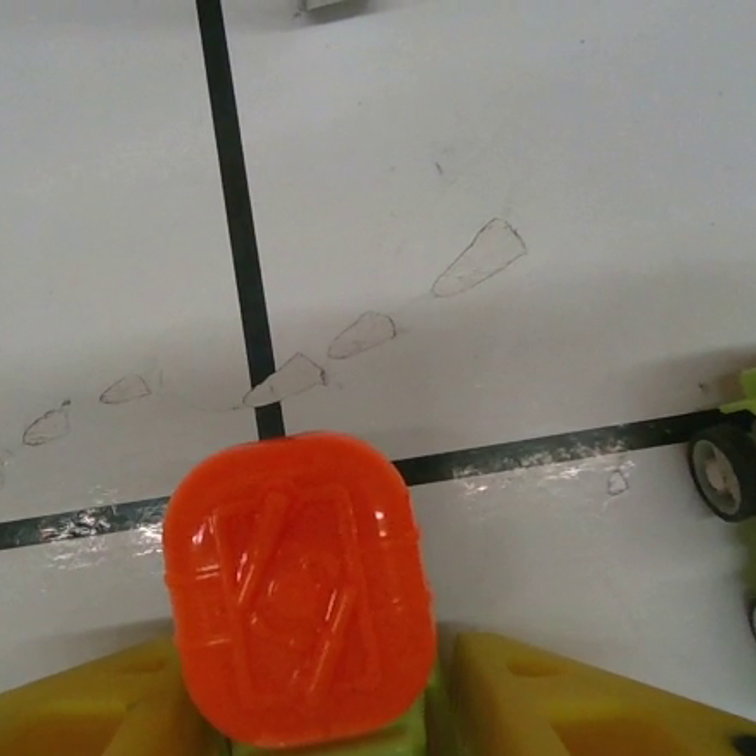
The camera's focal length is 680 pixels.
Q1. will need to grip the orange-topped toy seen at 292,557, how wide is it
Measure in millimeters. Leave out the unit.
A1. 24

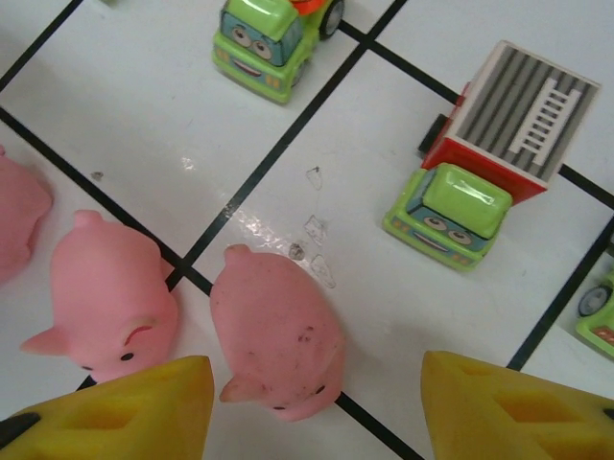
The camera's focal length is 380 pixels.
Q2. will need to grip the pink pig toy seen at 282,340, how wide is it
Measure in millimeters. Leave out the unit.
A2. 32

